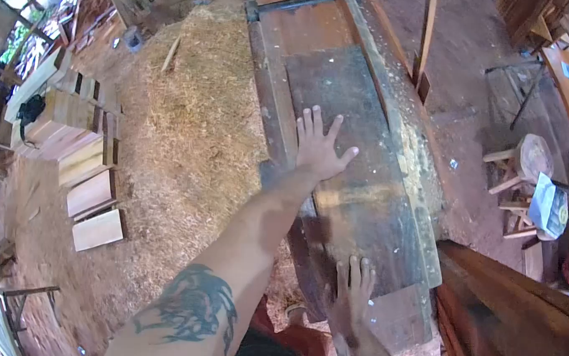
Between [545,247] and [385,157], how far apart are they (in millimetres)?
2280

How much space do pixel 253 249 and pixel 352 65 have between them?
0.57 metres

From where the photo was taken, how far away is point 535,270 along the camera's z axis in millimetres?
1424

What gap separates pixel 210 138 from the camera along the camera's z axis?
1339mm

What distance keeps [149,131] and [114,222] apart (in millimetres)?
656

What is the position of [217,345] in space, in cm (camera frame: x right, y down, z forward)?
(-6.2, 14.3, 18.2)

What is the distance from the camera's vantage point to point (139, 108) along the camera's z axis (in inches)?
62.02

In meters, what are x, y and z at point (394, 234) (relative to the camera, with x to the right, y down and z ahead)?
(0.260, 0.137, 0.568)

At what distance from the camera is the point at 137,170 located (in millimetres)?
1550

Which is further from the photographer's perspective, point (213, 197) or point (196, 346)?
point (213, 197)

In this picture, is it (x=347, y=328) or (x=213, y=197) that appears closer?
(x=347, y=328)

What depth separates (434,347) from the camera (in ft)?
3.50

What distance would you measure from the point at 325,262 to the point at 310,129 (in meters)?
0.34

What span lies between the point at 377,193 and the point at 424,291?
32.9 cm

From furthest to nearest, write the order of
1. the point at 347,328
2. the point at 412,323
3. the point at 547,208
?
the point at 547,208 → the point at 412,323 → the point at 347,328

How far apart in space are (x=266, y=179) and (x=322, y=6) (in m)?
0.65

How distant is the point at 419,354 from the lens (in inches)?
42.98

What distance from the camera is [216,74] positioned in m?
1.25

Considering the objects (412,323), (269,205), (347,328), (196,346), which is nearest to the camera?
(196,346)

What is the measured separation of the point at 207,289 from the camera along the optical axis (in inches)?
9.28

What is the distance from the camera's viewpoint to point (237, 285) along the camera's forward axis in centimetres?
25.8

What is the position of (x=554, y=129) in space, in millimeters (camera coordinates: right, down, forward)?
(3002, -542, 1623)

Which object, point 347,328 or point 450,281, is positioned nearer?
point 347,328
